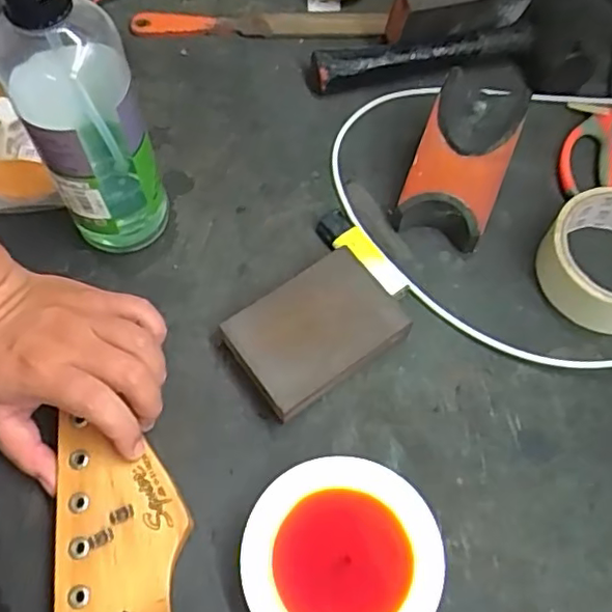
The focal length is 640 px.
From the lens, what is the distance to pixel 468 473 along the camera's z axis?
380 mm

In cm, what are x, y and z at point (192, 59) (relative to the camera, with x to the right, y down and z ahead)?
(-9.2, -20.0, 51.7)

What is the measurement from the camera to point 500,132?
16.48 inches

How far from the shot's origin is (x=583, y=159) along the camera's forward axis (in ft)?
1.567

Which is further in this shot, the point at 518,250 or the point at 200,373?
the point at 518,250

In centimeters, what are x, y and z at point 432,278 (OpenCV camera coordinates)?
(8.7, -1.9, 44.2)

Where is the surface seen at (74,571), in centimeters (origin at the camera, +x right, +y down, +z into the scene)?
(-12.2, 14.0, 33.7)

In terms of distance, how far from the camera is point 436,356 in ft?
1.361

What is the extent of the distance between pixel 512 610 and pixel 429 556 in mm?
59

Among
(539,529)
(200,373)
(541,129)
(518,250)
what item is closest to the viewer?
(539,529)

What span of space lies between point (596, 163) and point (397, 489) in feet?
0.955

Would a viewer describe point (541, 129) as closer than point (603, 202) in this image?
No

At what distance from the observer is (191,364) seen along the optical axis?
41.1cm

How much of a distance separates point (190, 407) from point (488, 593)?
20.4 centimetres

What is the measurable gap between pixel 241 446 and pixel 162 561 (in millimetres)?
80

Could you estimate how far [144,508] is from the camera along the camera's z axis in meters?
0.351

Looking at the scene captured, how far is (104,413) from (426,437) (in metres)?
0.189

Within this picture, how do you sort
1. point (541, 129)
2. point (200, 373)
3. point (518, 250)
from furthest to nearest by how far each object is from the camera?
point (541, 129) > point (518, 250) > point (200, 373)

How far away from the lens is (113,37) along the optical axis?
13.53 inches

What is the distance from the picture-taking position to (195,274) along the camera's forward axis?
440 millimetres

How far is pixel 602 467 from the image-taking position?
383 millimetres

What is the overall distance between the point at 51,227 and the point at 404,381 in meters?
0.268

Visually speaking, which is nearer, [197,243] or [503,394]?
[503,394]
